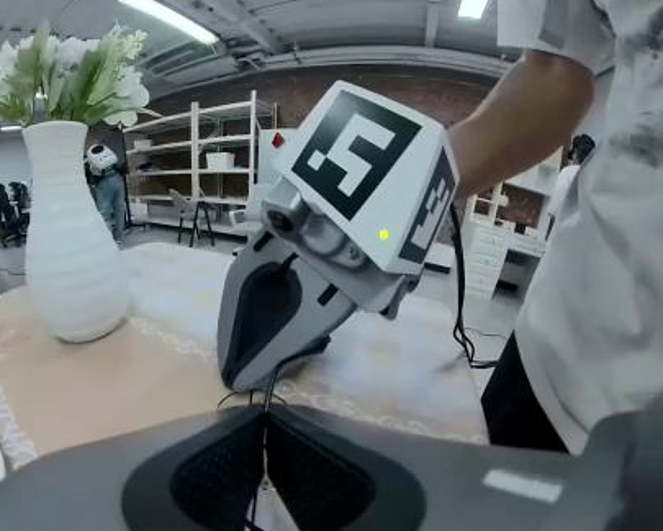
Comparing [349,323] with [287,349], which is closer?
[287,349]

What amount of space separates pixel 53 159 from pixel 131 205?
17.189 feet

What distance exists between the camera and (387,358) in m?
0.236

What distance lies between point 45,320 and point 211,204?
12.140ft

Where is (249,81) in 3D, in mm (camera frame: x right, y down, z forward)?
(-1116, -2967, 3290)

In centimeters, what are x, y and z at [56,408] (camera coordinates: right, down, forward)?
(-18.8, 10.4, 8.7)

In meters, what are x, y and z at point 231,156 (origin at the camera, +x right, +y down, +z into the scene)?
(-1.373, -1.621, 3.229)

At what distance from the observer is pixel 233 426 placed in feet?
0.247

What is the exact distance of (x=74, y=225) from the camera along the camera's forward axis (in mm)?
133

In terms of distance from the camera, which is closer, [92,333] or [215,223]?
[92,333]

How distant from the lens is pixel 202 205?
3.139 meters

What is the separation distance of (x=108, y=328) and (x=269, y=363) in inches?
6.99

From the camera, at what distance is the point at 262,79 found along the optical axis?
3265mm

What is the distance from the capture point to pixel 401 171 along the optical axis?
105mm

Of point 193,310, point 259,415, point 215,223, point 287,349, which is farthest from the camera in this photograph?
point 215,223

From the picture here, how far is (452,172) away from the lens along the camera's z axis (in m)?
0.129

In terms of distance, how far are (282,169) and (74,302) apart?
20.5 centimetres

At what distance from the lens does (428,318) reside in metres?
0.326

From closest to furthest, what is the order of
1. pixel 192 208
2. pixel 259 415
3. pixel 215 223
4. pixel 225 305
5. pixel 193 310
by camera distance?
pixel 259 415 < pixel 225 305 < pixel 193 310 < pixel 192 208 < pixel 215 223

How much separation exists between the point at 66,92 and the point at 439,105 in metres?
3.856

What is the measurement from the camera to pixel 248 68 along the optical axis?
3097 millimetres

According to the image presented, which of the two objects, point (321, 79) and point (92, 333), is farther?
point (321, 79)

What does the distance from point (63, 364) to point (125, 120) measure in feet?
0.835
